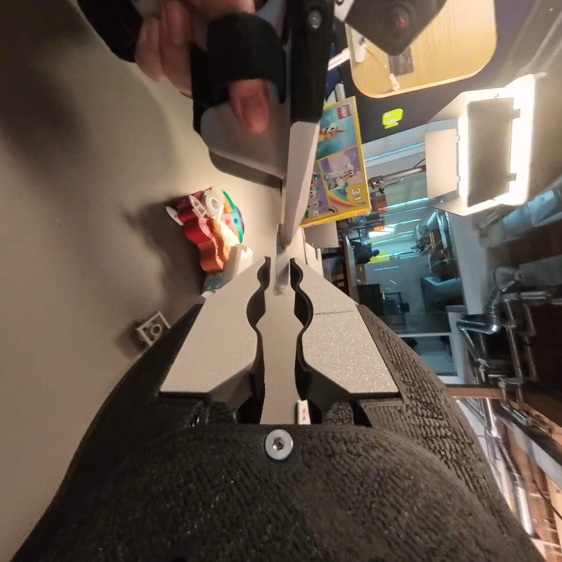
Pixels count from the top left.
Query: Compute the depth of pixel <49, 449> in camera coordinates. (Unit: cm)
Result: 9.6 cm
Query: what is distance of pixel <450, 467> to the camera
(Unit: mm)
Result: 50 mm
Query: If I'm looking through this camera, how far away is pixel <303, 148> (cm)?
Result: 12.0 cm
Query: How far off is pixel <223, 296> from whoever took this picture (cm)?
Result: 10.1 cm
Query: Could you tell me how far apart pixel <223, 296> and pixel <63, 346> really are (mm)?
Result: 76 mm
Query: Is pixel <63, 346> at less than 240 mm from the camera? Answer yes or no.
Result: yes
